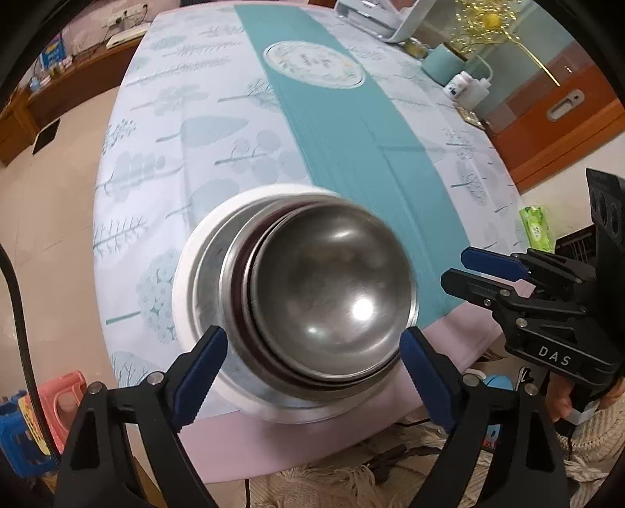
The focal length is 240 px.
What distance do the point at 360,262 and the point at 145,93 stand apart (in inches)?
15.46

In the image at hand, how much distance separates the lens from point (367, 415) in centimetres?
21.1

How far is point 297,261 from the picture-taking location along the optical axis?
142 millimetres

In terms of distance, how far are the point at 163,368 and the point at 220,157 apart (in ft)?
0.741

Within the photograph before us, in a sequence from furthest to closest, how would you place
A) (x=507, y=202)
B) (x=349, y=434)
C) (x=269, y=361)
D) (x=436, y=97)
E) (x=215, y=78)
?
(x=436, y=97) → (x=507, y=202) → (x=215, y=78) → (x=349, y=434) → (x=269, y=361)

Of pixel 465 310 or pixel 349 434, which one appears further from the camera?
pixel 465 310

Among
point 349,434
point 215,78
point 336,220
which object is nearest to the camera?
point 336,220

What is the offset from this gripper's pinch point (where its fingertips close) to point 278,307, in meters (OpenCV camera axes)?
(-0.018, -0.011, 0.002)

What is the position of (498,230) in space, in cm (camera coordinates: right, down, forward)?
(36.4, -6.7, 36.1)

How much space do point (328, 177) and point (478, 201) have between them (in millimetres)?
306

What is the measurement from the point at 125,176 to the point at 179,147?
0.238 feet

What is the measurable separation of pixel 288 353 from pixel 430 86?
0.713 meters

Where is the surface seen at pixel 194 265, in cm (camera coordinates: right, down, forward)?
(-9.8, 0.0, 18.5)

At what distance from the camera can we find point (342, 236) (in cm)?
15.1

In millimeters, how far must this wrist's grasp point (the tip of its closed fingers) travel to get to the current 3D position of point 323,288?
27

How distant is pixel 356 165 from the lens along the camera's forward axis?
287mm

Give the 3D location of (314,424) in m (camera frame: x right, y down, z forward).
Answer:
(0.003, 0.154, 0.195)

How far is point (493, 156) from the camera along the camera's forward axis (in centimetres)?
45.6

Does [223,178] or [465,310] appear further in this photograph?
[465,310]

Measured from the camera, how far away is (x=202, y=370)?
0.087 m

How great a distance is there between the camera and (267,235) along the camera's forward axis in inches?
5.40

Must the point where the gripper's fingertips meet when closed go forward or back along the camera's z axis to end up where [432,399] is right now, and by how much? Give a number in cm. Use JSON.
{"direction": "back", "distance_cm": 5.6}

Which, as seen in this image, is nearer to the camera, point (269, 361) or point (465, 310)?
point (269, 361)

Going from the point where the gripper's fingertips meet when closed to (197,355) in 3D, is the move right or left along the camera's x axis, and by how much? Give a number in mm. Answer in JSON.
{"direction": "left", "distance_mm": 48}

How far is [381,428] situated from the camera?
212 millimetres

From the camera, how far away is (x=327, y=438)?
19.5cm

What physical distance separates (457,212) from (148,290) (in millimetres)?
424
